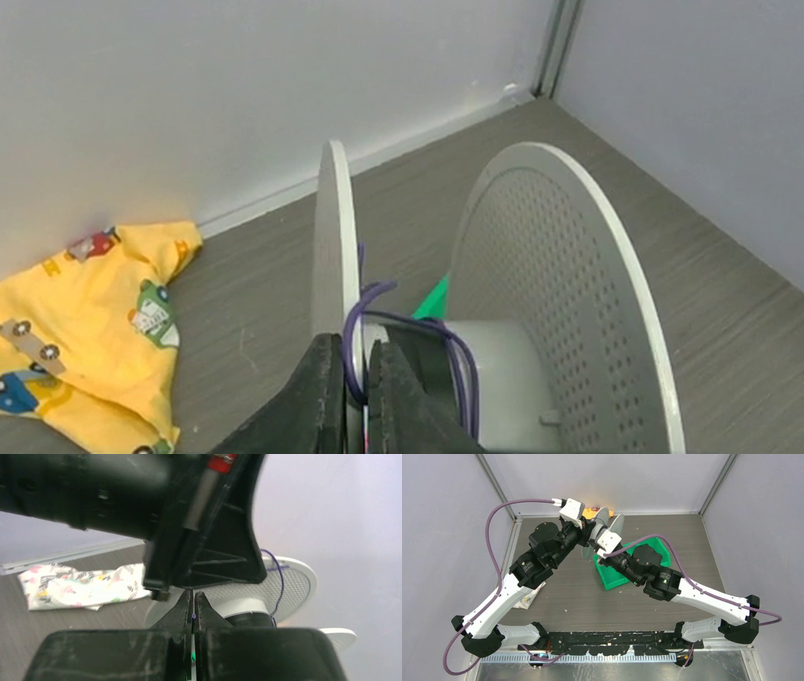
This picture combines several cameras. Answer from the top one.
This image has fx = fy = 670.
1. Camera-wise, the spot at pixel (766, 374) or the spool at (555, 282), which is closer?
The spool at (555, 282)
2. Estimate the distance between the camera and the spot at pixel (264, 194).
Around 806 millimeters
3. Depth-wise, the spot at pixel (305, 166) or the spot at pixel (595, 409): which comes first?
The spot at pixel (595, 409)
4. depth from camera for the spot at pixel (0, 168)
Around 588 millimeters
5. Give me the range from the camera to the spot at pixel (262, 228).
Around 769 millimeters
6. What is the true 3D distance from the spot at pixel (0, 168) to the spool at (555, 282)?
Around 566 millimeters
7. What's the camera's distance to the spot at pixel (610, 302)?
Around 172 millimeters
